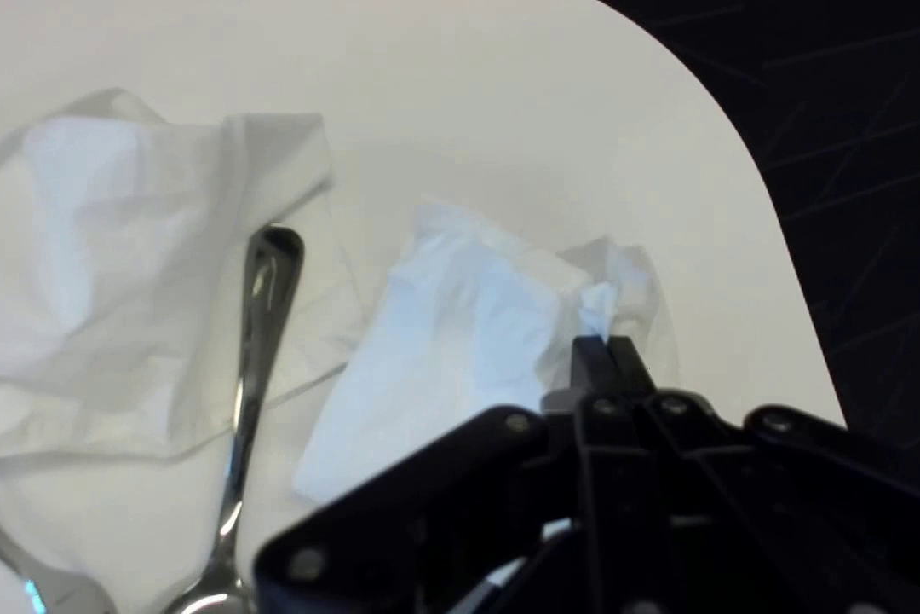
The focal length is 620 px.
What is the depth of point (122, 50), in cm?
20.5
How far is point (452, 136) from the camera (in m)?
0.243
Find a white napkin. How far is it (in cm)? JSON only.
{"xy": [101, 214], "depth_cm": 16.3}
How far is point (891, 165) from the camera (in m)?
1.395
